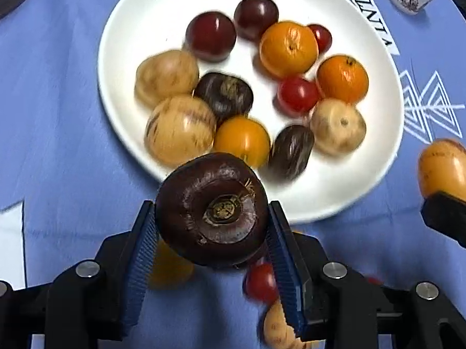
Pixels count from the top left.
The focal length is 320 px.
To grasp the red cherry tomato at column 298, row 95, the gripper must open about 30 mm.
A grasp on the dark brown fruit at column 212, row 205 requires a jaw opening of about 40 mm.
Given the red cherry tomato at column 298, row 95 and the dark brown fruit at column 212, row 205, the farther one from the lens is the red cherry tomato.
